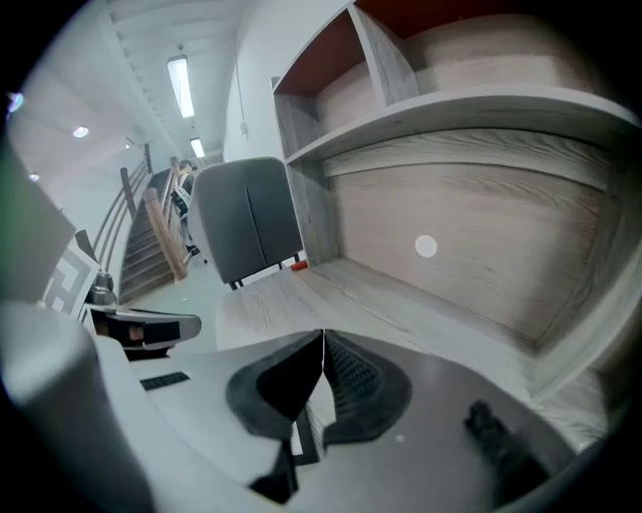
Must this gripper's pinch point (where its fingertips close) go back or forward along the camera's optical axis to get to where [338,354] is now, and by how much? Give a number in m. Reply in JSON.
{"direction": "back", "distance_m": 0.022}

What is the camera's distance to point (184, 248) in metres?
2.15

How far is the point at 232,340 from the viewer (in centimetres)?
27.5

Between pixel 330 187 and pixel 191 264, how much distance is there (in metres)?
2.87

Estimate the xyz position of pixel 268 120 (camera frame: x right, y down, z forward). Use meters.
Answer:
(-0.302, -0.742, 0.633)

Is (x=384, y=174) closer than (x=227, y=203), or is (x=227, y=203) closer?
(x=384, y=174)

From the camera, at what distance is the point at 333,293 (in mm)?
378

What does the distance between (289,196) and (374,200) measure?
333 millimetres

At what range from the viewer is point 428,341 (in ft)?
0.69

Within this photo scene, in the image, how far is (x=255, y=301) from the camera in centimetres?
39.1

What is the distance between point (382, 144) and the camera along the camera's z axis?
0.827 ft

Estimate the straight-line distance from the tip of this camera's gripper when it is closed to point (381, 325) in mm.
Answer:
215

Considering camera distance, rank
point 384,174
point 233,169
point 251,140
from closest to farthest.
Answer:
point 384,174, point 233,169, point 251,140

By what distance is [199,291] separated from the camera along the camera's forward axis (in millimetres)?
1351

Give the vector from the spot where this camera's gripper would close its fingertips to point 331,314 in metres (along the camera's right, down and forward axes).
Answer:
(0.024, 0.073, 0.210)

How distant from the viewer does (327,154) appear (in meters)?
0.34

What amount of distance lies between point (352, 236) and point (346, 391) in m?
0.43

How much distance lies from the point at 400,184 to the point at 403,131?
0.359 ft

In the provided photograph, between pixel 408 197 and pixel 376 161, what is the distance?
0.10m

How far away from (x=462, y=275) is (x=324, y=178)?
0.45 meters

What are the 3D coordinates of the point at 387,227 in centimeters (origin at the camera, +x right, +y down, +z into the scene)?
(15.7, -7.0, 35.2)

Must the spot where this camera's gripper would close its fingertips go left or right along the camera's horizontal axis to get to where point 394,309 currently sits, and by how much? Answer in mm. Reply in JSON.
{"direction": "right", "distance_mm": 158}

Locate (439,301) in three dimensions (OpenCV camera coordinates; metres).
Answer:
(0.259, 0.100, 0.282)

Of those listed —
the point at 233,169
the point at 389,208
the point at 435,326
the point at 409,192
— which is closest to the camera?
the point at 435,326

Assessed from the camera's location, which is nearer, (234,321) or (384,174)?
(384,174)

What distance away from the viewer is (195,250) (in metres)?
2.44

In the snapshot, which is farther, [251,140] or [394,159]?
[251,140]
